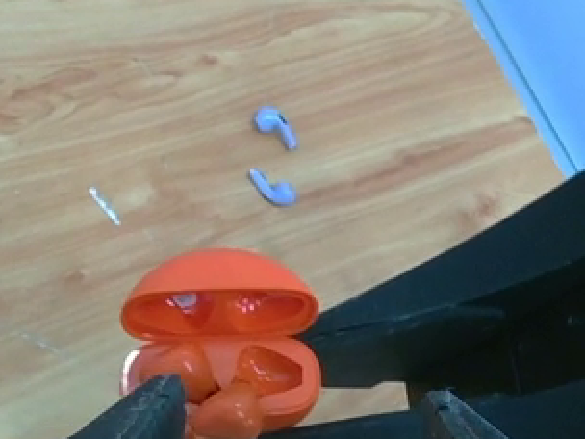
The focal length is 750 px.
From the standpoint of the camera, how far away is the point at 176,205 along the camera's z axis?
457 millimetres

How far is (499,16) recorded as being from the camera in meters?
0.75

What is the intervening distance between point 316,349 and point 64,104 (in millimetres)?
310

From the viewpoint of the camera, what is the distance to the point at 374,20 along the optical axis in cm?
60.6

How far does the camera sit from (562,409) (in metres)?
0.16

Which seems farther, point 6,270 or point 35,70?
point 35,70

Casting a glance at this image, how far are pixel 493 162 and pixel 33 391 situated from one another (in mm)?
391

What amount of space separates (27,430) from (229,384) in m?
0.23

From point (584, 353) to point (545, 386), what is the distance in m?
0.01

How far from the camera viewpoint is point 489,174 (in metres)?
0.59

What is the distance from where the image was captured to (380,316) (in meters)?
0.19

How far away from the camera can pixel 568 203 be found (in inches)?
6.98

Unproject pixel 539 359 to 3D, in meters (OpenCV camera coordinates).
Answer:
(0.065, 0.036, 0.193)

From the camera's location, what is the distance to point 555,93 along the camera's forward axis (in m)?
0.73

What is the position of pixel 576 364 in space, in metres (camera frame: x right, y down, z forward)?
(0.071, 0.036, 0.183)

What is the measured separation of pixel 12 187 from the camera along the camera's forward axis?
41.7 centimetres

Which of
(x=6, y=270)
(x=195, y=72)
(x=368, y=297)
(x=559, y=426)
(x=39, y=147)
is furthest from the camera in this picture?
(x=195, y=72)

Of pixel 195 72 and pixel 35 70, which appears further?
pixel 195 72

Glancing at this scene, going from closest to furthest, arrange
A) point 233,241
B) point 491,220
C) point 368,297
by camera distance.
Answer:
point 368,297 → point 233,241 → point 491,220

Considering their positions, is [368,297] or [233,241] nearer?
[368,297]

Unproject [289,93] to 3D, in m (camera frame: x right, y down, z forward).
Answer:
(-0.002, -0.086, 0.536)

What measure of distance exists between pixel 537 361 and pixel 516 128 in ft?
1.53

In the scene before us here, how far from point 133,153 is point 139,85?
49 mm
